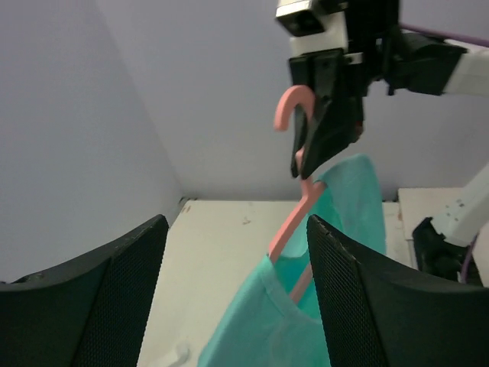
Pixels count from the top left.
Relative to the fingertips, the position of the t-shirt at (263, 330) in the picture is lower.
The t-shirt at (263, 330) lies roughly 6.2 inches from the fingertips.
